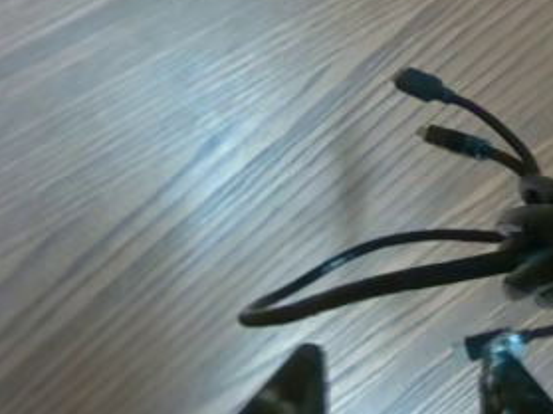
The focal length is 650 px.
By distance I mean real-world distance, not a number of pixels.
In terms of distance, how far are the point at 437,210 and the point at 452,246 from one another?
0.99 inches

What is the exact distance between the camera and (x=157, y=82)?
0.387 m

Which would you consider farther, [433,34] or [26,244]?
[433,34]

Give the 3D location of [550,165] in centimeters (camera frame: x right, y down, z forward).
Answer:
(18.7, -2.8, 41.7)

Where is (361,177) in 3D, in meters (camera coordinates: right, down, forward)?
(0.053, -0.018, 0.400)

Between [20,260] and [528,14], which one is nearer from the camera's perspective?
[20,260]

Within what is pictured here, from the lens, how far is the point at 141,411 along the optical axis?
0.378m

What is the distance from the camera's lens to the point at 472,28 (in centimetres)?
41.5

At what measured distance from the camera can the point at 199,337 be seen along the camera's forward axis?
38.3 cm

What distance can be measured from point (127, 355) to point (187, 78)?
15.8 centimetres

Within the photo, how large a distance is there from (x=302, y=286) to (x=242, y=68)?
0.135 meters

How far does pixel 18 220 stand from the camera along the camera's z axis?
1.230 ft

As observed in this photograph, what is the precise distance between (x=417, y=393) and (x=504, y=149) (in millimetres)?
167

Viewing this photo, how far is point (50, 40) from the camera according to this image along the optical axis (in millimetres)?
381

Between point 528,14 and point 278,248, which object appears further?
point 528,14

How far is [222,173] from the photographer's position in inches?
15.33

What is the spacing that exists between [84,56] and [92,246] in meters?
0.106

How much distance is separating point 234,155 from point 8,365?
157mm

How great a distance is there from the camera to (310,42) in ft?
1.311

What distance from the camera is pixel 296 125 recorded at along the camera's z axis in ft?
1.299

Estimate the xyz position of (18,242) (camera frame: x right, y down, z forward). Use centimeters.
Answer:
(-13.2, 1.7, 37.4)
